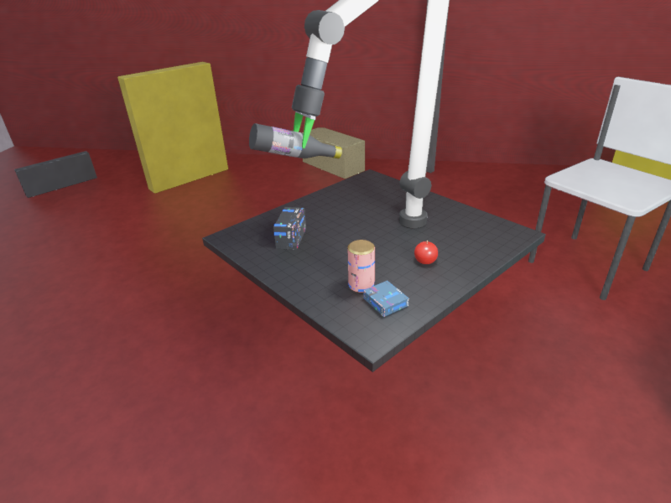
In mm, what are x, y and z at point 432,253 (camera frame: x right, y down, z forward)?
(259, 6, 1232)

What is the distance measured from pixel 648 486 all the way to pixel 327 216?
49.85 inches

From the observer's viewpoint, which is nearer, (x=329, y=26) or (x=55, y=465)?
(x=329, y=26)

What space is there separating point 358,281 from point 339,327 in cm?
13.9

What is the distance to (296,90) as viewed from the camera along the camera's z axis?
3.532ft

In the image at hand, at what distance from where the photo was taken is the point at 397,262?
127.7cm

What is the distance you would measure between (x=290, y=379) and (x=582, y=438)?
102.3 cm

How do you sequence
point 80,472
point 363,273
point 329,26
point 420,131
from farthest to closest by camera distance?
point 80,472 → point 420,131 → point 363,273 → point 329,26

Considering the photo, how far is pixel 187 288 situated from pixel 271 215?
0.96 meters

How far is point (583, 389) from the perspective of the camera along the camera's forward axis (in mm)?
1679

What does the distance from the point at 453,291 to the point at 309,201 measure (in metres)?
0.66

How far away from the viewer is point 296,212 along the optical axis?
1.39 m

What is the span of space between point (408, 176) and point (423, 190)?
63 millimetres

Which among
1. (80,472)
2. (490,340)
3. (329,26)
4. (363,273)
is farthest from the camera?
(490,340)

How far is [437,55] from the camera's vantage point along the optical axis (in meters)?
1.19

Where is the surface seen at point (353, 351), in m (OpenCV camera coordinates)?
(0.039, 0.219, 1.008)

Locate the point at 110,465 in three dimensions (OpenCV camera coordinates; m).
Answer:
(-0.728, 0.693, 1.489)

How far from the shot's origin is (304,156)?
113.1 centimetres

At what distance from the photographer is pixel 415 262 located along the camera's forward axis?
1274mm

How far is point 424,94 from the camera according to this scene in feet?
4.06

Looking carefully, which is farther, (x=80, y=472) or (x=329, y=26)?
(x=80, y=472)

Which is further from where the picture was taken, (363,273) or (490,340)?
(490,340)

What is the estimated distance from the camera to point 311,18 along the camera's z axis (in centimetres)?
103.3
